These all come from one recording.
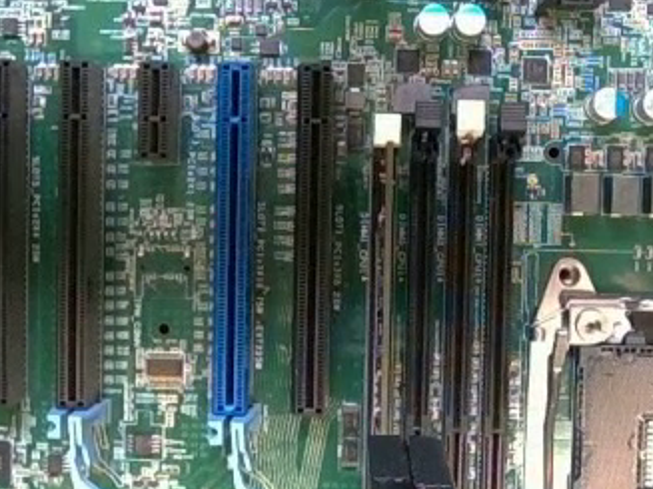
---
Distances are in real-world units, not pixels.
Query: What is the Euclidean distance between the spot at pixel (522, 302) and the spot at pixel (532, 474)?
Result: 46 mm
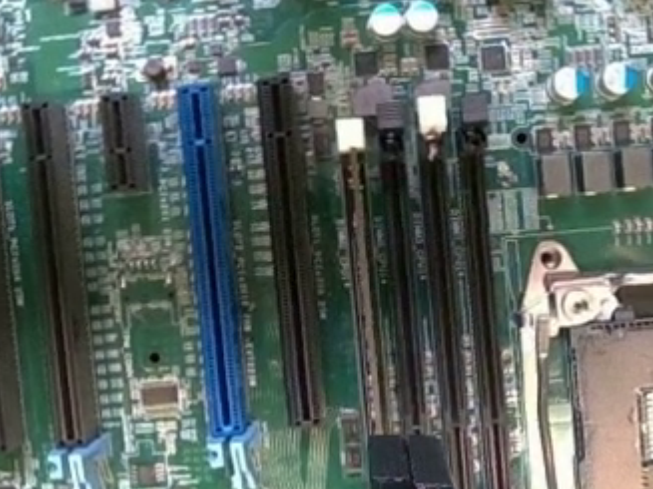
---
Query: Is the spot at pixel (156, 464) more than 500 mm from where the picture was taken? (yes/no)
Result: no
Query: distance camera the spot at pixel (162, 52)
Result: 209 mm
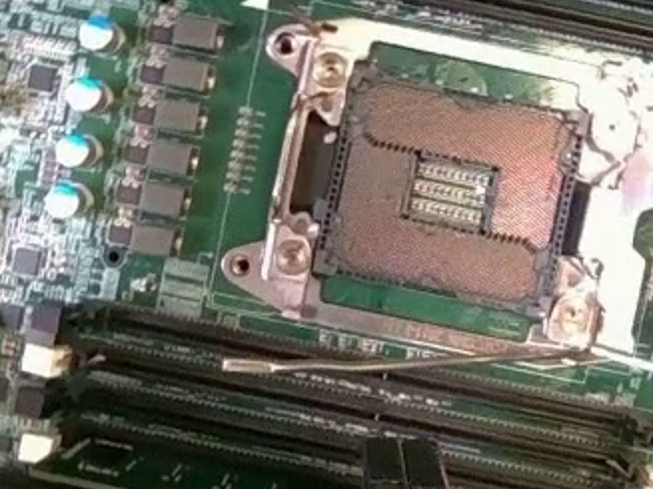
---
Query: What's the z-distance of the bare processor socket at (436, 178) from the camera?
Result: 194 mm
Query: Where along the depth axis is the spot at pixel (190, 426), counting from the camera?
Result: 196 mm
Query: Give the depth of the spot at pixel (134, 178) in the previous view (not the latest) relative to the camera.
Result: 200 mm
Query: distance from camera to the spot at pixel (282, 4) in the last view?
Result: 195 mm
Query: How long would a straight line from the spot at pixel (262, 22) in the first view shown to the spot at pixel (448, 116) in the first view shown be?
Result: 55 mm
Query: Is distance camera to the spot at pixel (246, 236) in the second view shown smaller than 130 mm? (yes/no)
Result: no
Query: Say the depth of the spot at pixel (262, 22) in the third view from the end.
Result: 208 mm
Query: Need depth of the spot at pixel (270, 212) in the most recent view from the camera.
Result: 191 mm
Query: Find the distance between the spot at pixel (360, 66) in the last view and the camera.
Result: 193 mm
